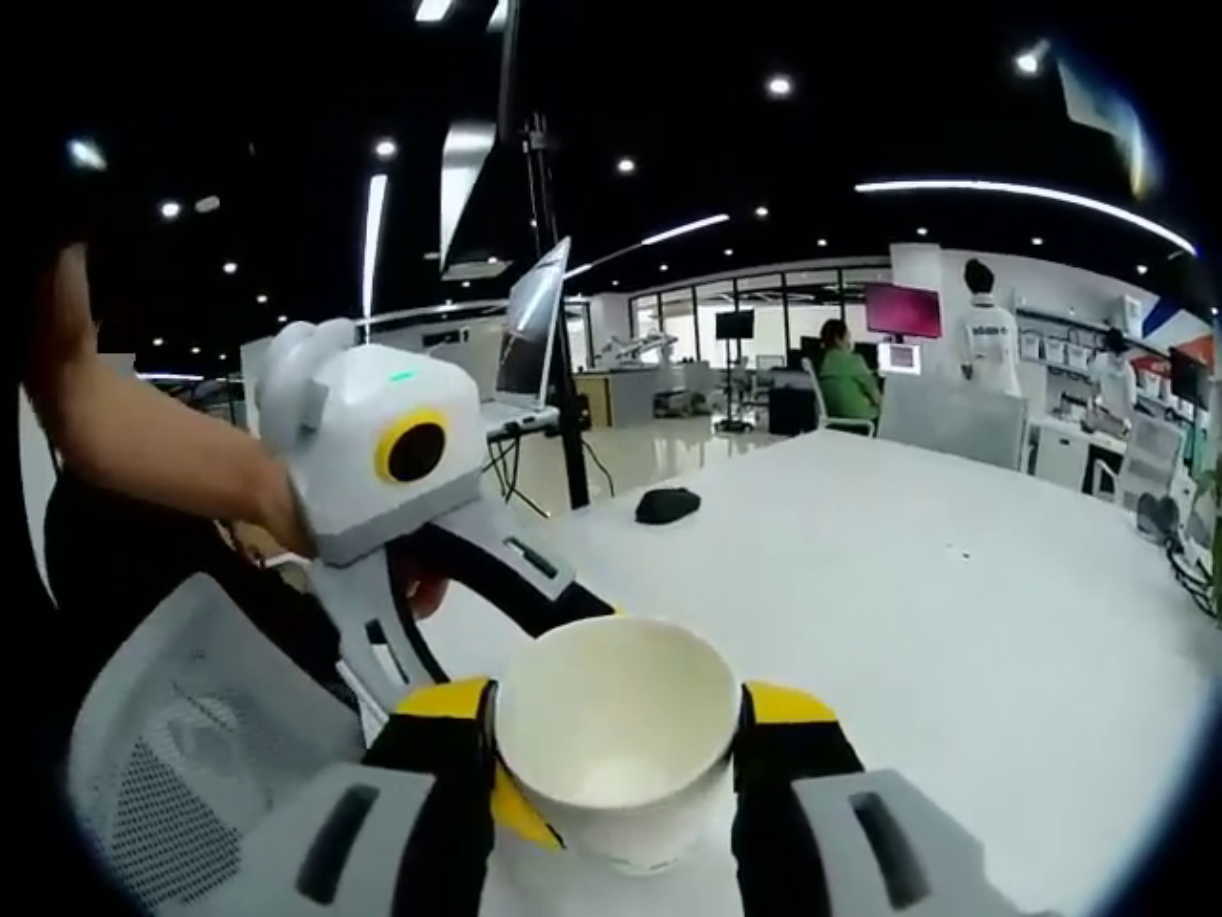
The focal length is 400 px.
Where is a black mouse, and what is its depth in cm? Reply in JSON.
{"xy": [663, 505], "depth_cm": 55.8}
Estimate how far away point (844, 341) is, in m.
1.975
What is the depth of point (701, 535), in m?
0.502
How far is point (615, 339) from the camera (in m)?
5.197
